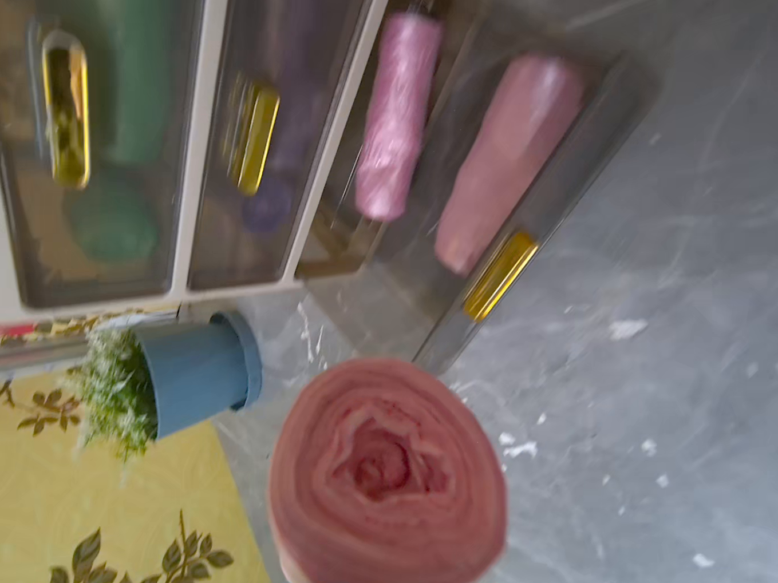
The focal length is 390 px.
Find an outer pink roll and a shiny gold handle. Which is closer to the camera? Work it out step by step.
Outer pink roll: pixel (412, 523), depth ~ 7.5 cm
Shiny gold handle: pixel (515, 254), depth ~ 18.5 cm
Compare the depths: 7.5 < 18.5
Closer to the camera: outer pink roll
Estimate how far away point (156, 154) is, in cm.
17.1
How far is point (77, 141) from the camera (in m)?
0.145
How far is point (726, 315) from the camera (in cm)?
17.5
